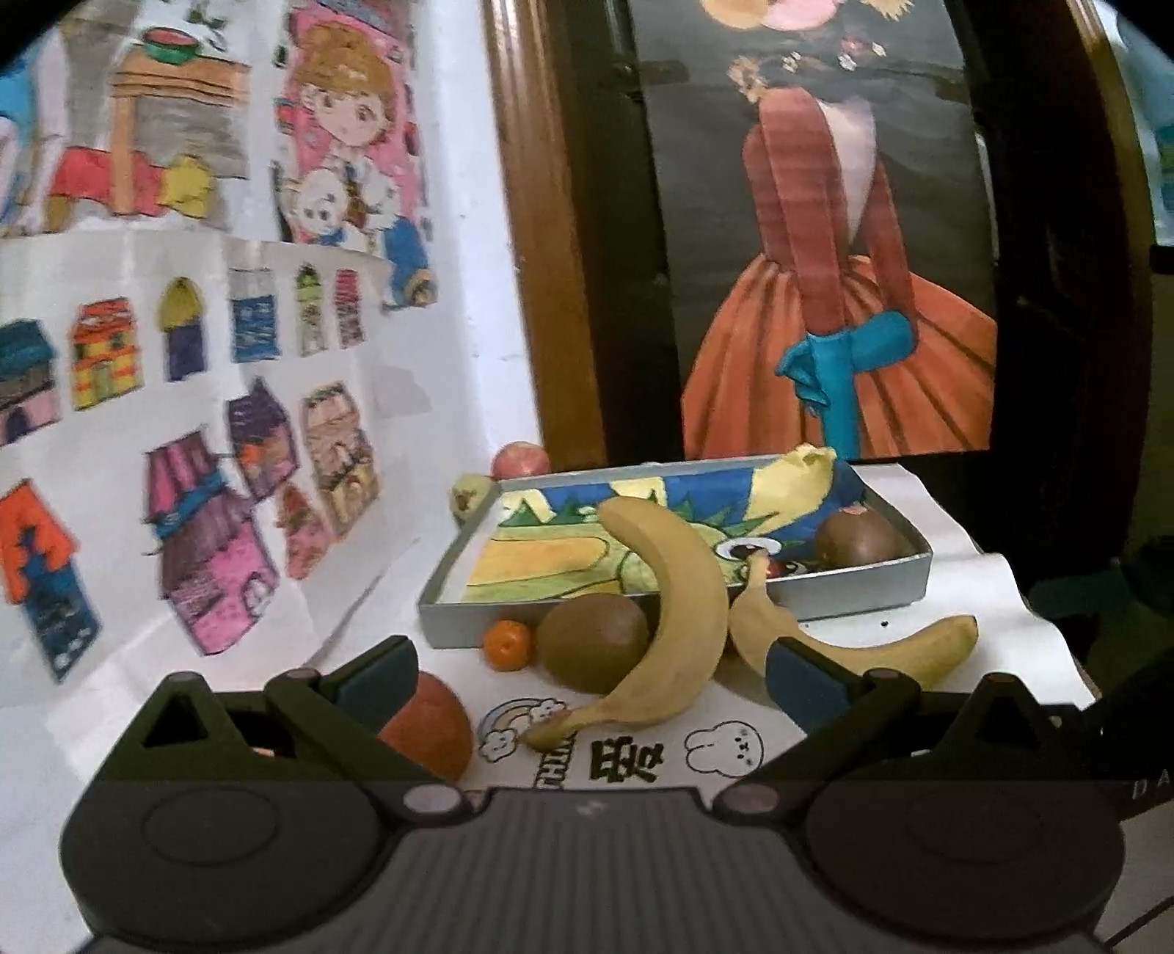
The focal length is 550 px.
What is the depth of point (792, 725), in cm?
25.0
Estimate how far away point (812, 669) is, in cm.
11.6
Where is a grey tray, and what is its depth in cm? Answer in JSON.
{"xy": [844, 595], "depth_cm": 31.6}
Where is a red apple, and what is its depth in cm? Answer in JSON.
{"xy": [430, 723], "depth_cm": 22.2}
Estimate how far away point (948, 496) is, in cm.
84.6
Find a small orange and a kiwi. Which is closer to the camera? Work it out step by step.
Small orange: pixel (507, 646), depth ≈ 31.9 cm
Kiwi: pixel (593, 643), depth ≈ 28.8 cm
Compare the depths: 28.8 < 31.9
Closer to the camera: kiwi
